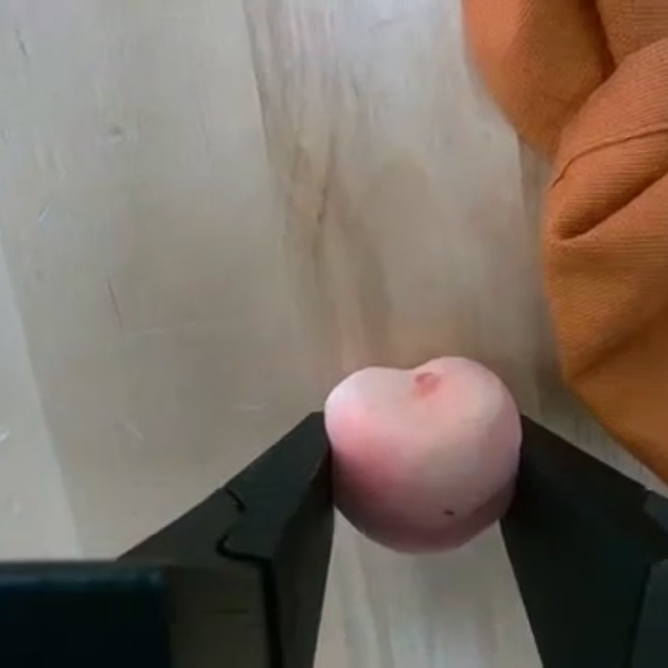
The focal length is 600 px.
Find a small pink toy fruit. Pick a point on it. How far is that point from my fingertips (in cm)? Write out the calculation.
Where the fingertips would meet: pixel (425, 444), depth ≈ 11.0 cm
Small pink toy fruit: pixel (423, 455), depth ≈ 8.7 cm
Ahead = object depth − fingertip depth = 8.7 − 11.0 = -2.3 cm
Right of the fingertips ≈ -0.2 cm
Down from the fingertips ≈ -0.2 cm
Distance = √(ahead² + right² + down²) = √((-2.3)² + (-0.2)² + (-0.2)²) = 2.3 cm
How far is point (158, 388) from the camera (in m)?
0.11
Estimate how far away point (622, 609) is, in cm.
6.3
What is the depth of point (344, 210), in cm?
10.6
